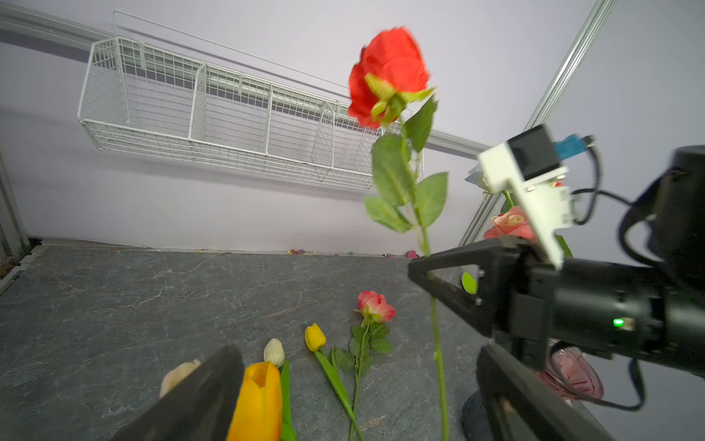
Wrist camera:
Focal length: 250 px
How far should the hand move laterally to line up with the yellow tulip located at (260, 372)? left: 4.7 cm
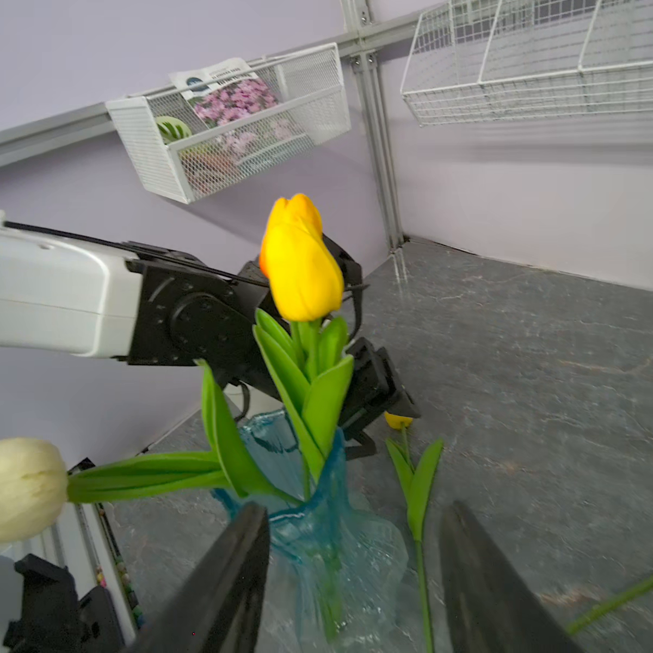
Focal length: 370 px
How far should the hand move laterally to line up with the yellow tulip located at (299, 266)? left: 2.4 cm
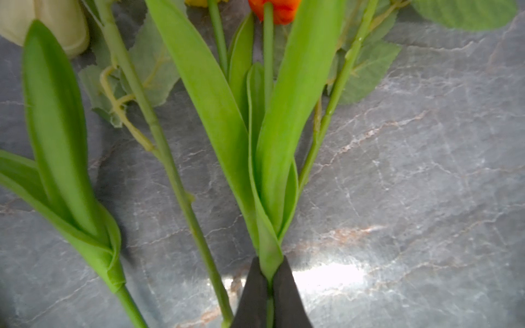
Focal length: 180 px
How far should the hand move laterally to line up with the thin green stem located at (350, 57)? right: 4.8 cm
